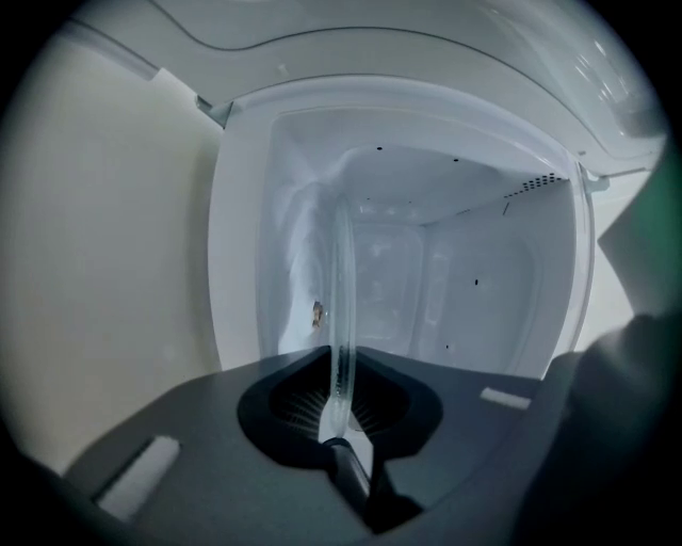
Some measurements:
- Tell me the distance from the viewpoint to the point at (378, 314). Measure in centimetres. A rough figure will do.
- 32 centimetres
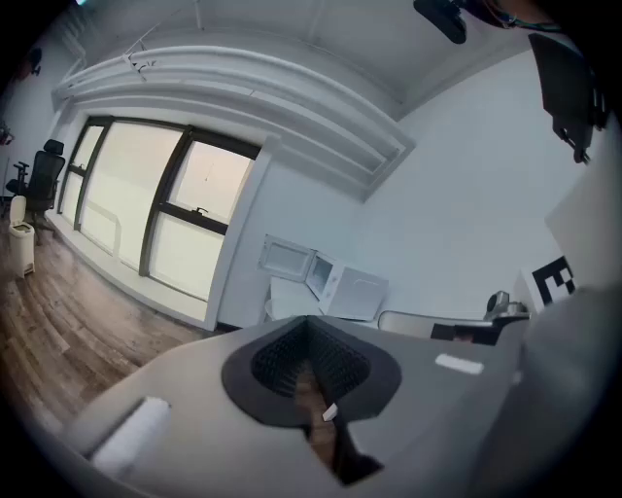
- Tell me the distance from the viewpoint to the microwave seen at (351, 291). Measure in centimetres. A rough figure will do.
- 62 centimetres
